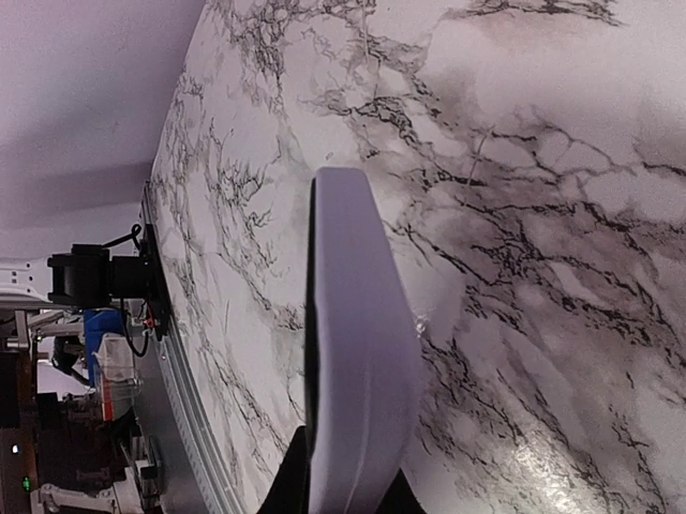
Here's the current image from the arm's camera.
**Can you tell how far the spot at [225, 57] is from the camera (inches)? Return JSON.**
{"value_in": 12.8}

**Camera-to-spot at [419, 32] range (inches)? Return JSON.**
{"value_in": 5.4}

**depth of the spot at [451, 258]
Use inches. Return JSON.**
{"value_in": 5.0}

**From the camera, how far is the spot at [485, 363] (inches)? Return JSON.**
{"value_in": 4.5}

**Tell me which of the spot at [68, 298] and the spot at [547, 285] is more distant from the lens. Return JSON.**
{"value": "spot at [68, 298]"}

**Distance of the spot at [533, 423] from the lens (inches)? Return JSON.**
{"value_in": 3.8}

